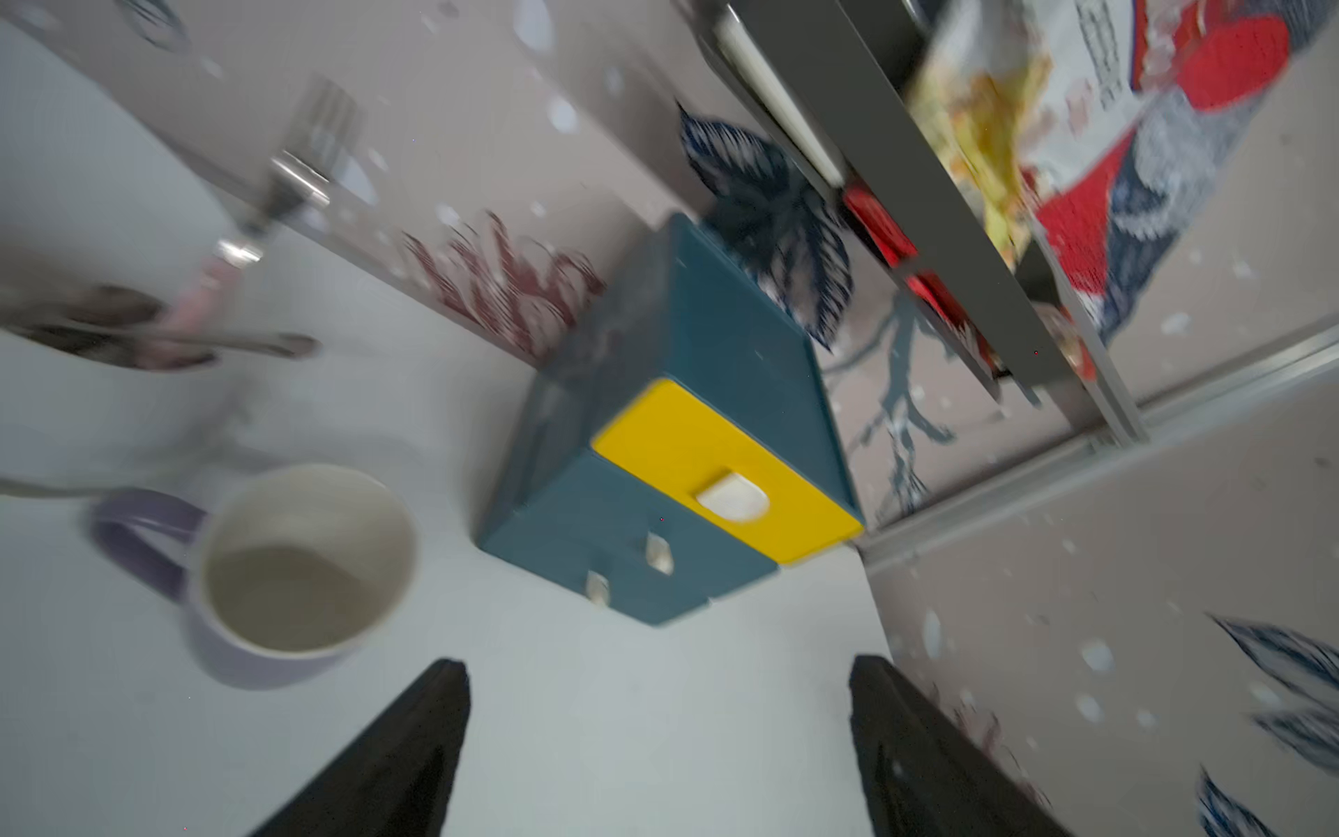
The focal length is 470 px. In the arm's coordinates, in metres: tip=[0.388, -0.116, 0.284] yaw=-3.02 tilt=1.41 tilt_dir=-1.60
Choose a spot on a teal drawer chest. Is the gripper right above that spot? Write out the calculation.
Teal drawer chest: pixel (675, 464)
Spot straight below the gripper: below the picture
Error right in the picture ~ 0.075 m
Error up in the picture ~ 0.158 m
Picture right, in the arm's axes = (cos(yaw), sin(yaw)) = (cos(-3.02), sin(-3.02)) = (-0.993, -0.121)
Picture up, in the arm's axes = (-sin(yaw), cos(yaw)) = (0.121, -0.993)
Move = error right * picture right + error up * picture up = 0.075 * (-0.993, -0.121) + 0.158 * (0.121, -0.993) = (-0.055, -0.166) m
Goal = tip + move = (0.388, -0.116) + (-0.055, -0.166) = (0.333, -0.282) m
Length of the move = sqrt((-0.055)**2 + (-0.166)**2) = 0.175 m
Lined up (within 0.02 m)? 0.175 >= 0.02, so no
